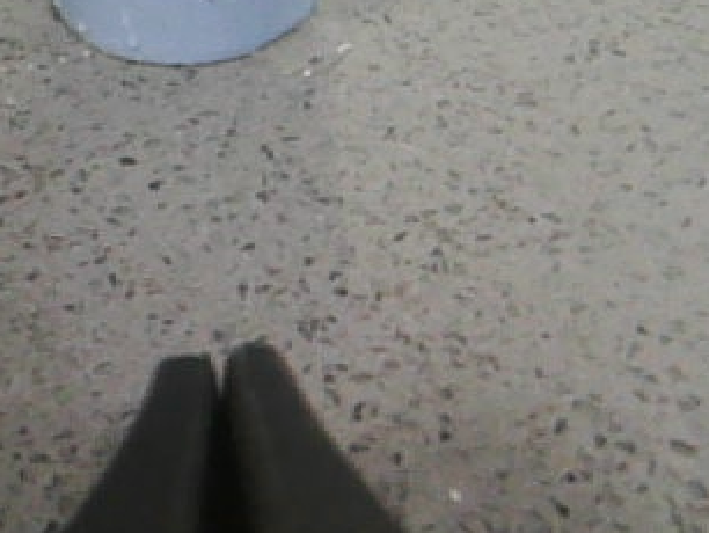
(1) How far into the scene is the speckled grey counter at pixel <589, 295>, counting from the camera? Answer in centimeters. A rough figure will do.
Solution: 18 cm
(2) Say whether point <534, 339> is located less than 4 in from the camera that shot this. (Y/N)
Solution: N
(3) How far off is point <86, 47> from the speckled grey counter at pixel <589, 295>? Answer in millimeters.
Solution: 111 mm
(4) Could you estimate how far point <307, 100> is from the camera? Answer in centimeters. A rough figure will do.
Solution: 21 cm
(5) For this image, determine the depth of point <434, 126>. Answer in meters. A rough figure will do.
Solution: 0.21 m
